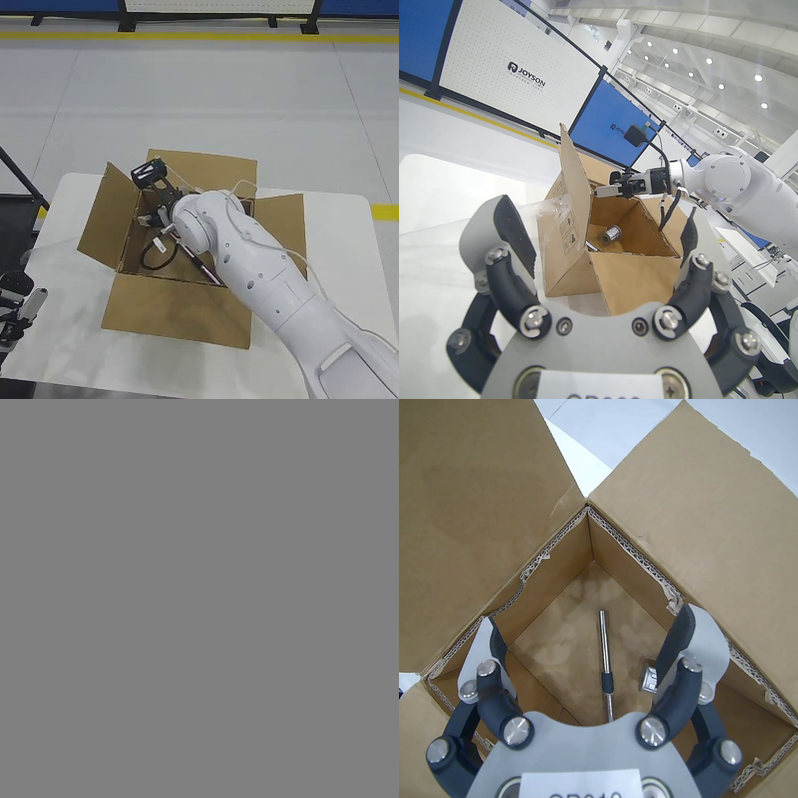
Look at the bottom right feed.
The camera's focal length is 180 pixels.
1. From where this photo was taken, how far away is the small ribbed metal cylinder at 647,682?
Around 10.9 in.
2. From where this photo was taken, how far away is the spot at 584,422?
Around 37.0 in.
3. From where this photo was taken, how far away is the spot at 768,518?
Around 5.7 in.
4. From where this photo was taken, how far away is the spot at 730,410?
Around 37.5 in.
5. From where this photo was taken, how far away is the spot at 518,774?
Around 1.9 in.
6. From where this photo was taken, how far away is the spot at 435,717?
Around 6.1 in.
